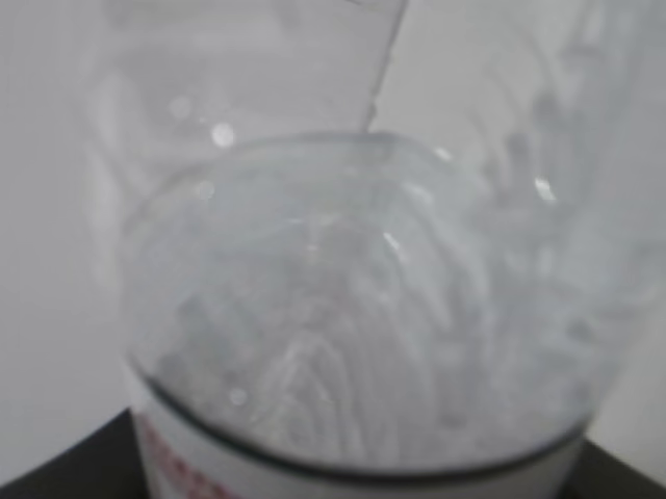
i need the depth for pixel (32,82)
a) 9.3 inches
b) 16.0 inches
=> a
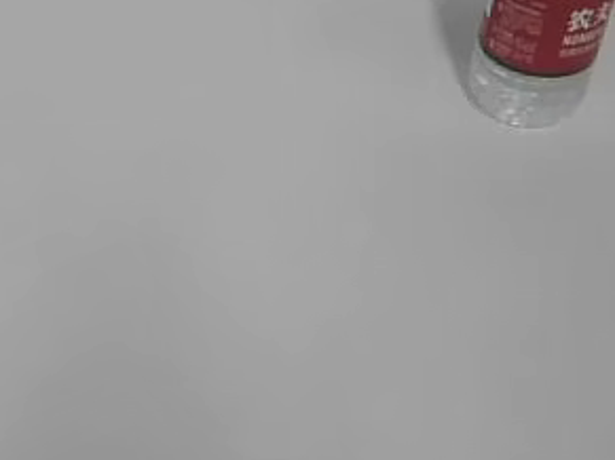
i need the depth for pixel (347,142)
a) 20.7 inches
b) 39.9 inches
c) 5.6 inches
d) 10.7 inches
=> a
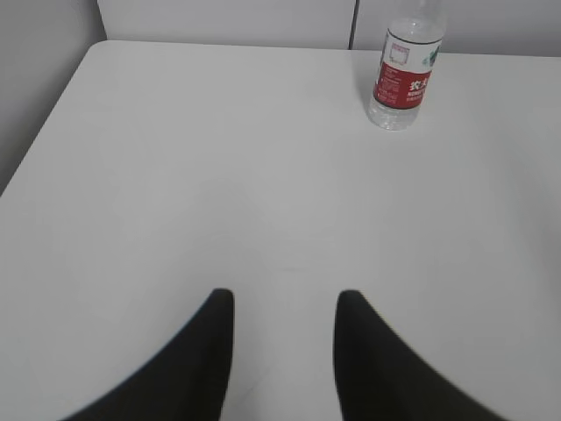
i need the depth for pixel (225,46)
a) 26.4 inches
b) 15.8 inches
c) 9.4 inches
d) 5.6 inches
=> a
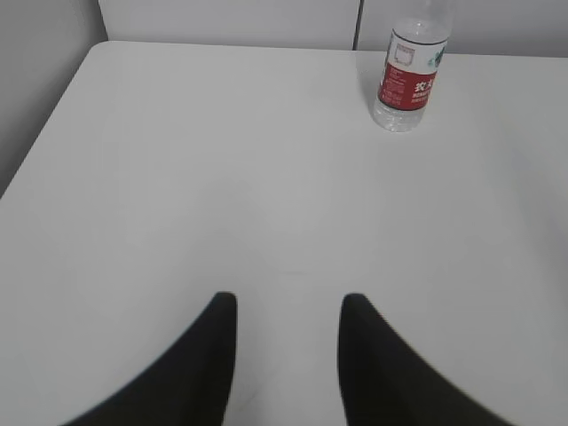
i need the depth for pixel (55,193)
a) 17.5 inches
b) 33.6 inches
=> a
